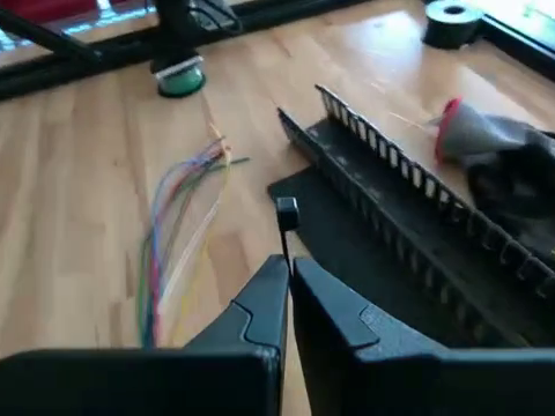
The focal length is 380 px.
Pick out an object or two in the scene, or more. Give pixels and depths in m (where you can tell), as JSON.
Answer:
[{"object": "gloves", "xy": [533, 156], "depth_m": 0.296}, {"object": "black slotted strips", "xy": [407, 190], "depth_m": 0.329}, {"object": "zip tie", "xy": [287, 209]}]

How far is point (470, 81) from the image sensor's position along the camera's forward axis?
0.435m

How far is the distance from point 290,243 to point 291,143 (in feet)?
0.414

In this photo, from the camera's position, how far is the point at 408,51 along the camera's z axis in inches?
19.33

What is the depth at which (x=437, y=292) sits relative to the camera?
0.864 ft

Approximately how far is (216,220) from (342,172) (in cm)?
11.8

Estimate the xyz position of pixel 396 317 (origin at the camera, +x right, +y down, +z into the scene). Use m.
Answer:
(0.081, 0.076, 0.263)

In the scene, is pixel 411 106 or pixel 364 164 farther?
pixel 411 106

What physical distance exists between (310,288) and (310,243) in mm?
229

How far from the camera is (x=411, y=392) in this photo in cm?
4.2

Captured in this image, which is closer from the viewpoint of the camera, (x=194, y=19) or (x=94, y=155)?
(x=94, y=155)

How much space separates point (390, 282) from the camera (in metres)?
0.280

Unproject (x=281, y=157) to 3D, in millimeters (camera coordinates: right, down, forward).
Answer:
(3, -51, 382)

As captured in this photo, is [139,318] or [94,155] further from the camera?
[94,155]

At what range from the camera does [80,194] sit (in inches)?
14.77

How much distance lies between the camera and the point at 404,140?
1.252ft

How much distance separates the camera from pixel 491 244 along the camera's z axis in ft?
0.886

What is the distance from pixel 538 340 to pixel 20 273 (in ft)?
1.307
